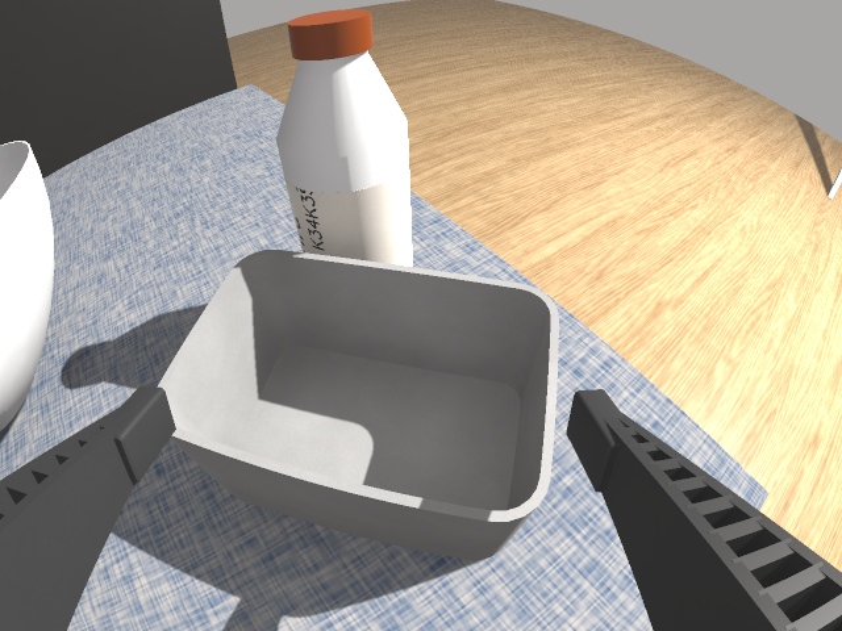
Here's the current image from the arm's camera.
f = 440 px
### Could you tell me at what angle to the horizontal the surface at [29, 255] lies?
Roughly 75°.

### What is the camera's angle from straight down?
Roughly 41°.

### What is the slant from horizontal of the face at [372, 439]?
Roughly 0°.

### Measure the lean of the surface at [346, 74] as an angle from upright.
Roughly 24°.

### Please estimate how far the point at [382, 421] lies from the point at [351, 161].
Roughly 11.1cm.

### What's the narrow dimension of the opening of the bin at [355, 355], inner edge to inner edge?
Roughly 8.1cm.

